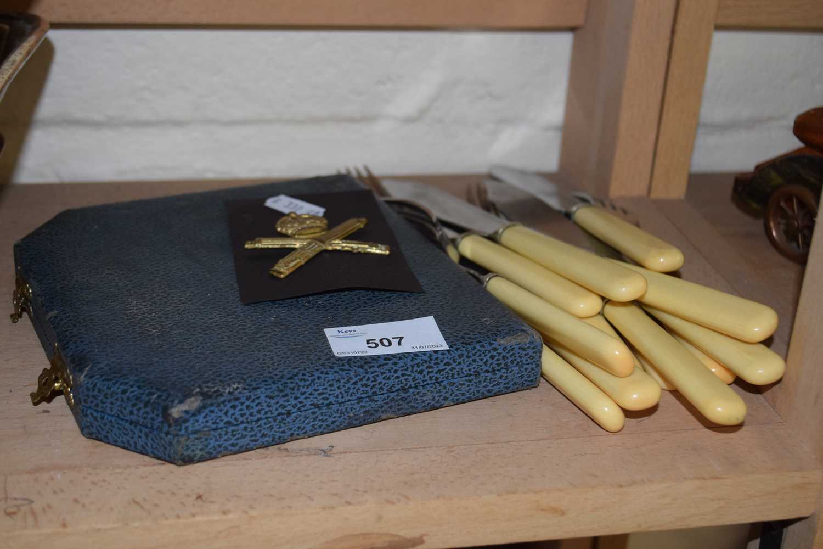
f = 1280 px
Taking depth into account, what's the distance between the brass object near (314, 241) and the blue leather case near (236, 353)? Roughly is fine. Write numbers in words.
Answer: four inches
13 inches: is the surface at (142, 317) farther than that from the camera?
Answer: yes
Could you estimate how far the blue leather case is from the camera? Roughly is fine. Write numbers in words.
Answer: twenty-one inches
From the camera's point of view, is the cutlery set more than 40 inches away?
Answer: no
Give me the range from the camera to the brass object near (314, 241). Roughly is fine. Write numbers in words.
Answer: twenty-four inches
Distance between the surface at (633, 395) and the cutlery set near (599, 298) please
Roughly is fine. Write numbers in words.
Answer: two inches
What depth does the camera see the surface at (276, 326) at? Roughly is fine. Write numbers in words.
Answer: twenty-two inches
